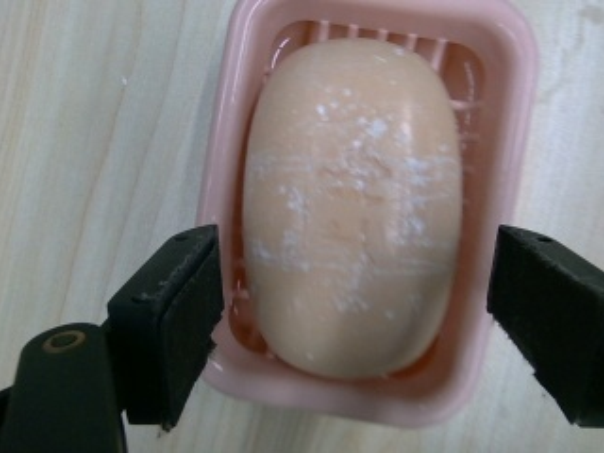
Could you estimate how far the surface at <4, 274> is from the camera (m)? Depth: 0.156 m.
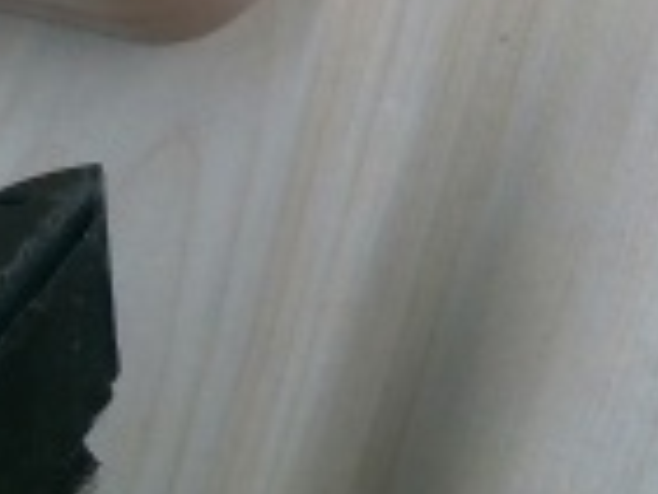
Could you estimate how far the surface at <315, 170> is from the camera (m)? Depth: 0.162 m.
